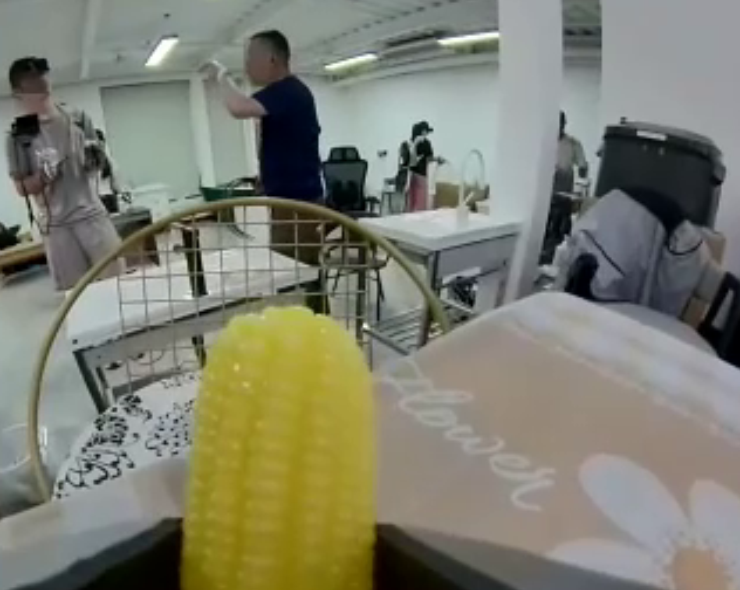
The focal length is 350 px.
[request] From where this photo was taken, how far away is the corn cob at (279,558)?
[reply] 0.06 meters
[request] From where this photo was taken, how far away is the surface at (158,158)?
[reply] 4.93 meters
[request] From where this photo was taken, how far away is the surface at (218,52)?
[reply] 4.37 meters
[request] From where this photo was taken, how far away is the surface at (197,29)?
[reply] 3.60 meters
